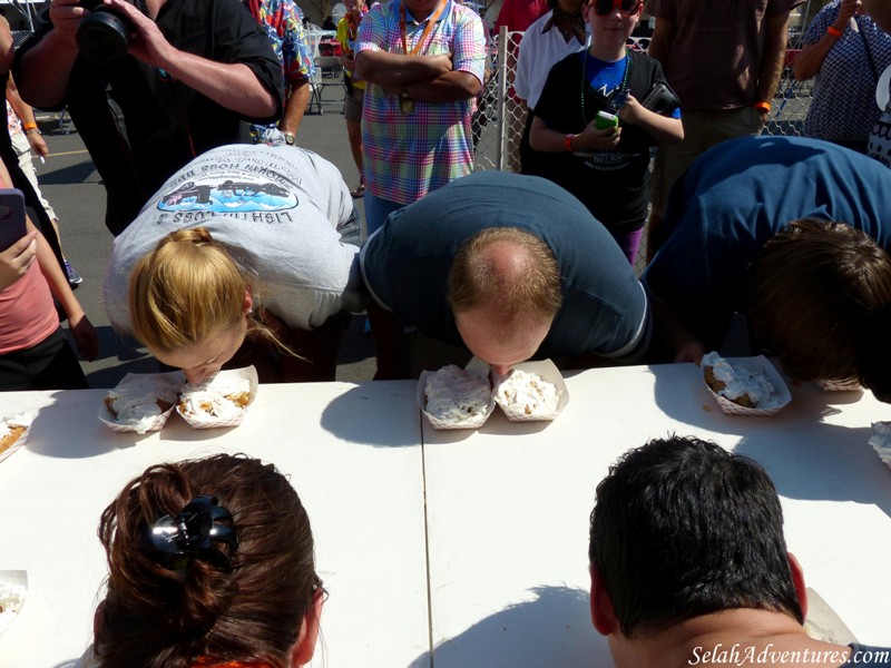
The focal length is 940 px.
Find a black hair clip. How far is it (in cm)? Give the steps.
Location: (193, 536)
Opposite edges: (149, 549), (231, 523)
Apparent size = √((231 - 149)² + (549 - 523)²) = 86 px
True size ≈ 8.1 cm
Depth = focal length × true size / apparent size = 940 × 8.1 / 86 = 88.5 cm
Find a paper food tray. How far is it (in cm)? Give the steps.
Location: (771, 380)
Opposite edges: (706, 387), (787, 387)
Apparent size = 787 - 706 = 81 px
True size ≈ 12.5 cm
Depth = focal length × true size / apparent size = 940 × 12.5 / 81 = 145.1 cm
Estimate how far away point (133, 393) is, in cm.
143.5
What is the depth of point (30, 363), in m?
1.590
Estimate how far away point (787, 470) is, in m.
1.315
